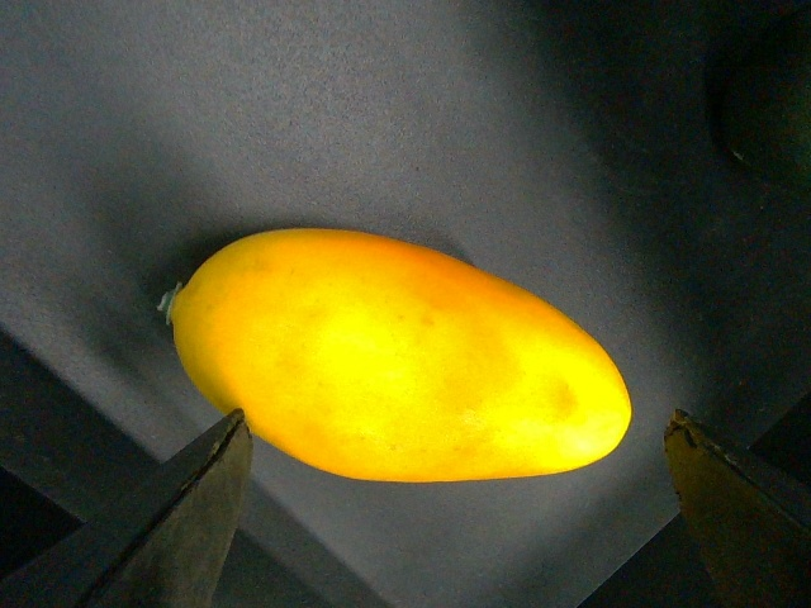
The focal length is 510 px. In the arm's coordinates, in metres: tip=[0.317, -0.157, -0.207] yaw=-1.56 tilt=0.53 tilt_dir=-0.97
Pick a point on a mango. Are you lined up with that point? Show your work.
Mango: pixel (399, 357)
Going straight down, the gripper lands at: (438, 417)
Gap right in the picture ≈ -0.006 m
Gap up in the picture ≈ 0.012 m
Picture right, in the arm's axes = (cos(yaw), sin(yaw)) = (cos(-1.56), sin(-1.56)) = (0.011, -1.000)
Picture up, in the arm's axes = (-sin(yaw), cos(yaw)) = (1.000, 0.011)
Move = gap right × picture right + gap up × picture up = -0.006 × (0.011, -1.000) + 0.012 × (1.000, 0.011) = (0.012, 0.006) m
Goal = tip + move = (0.317, -0.157) + (0.012, 0.006) = (0.329, -0.151) m
Distance to move = √(0.012² + 0.006²) = 0.013 m
Lined up (within 0.02 m)? 0.013 < 0.02, so yes
